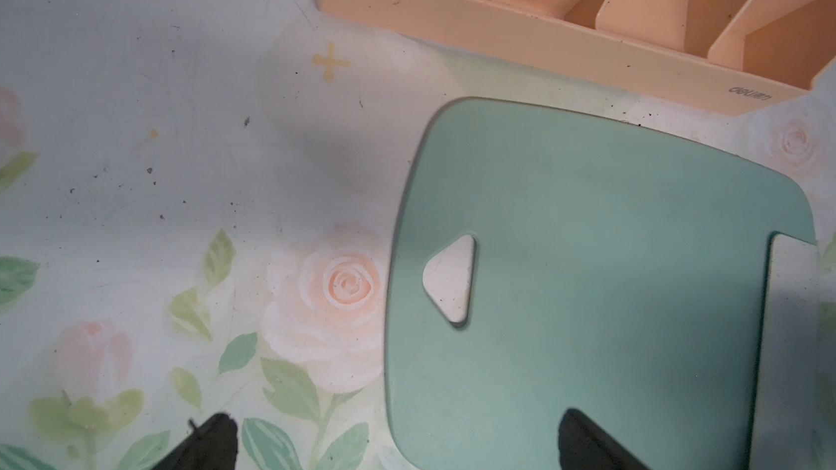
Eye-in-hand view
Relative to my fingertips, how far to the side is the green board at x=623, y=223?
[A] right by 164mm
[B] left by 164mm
A
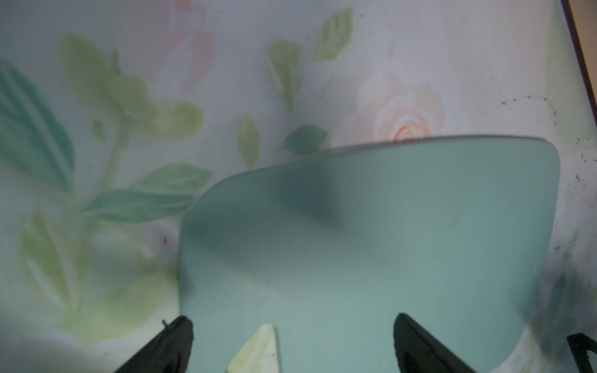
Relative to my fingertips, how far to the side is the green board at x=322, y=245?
right by 18mm
